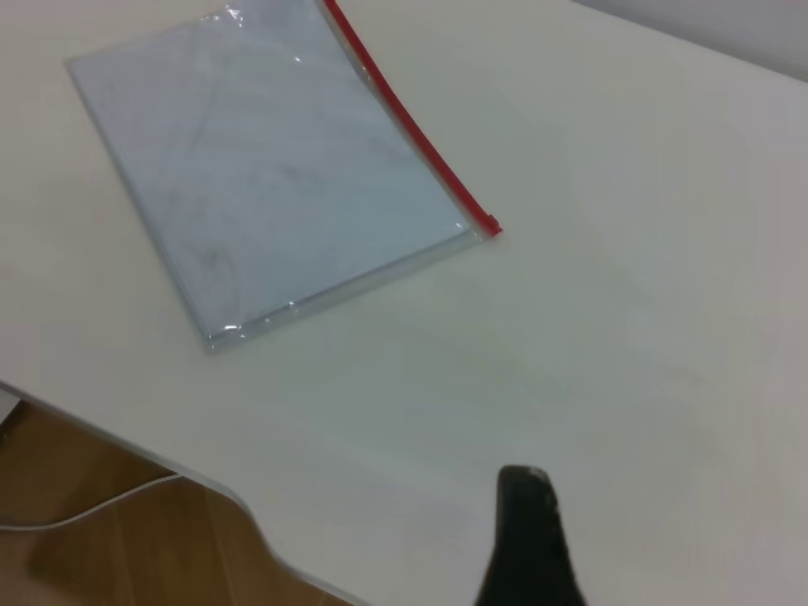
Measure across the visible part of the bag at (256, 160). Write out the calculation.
Actual size ≈ 23.5 cm
Edges: (142, 218), (392, 93)
Size in the image = √((392 - 142)² + (218 - 93)²) = 280 px
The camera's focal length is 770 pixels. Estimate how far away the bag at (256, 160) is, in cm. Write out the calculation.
Depth = focal length × actual size / size in the image = 770 × 23.5 / 280 = 64.6 cm
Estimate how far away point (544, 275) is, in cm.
57.5
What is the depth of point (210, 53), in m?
0.67
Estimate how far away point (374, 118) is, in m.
0.65
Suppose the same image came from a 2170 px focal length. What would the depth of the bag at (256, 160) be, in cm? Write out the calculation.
Depth = focal length × actual size / size in the image = 2170 × 23.5 / 280 = 182.1 cm
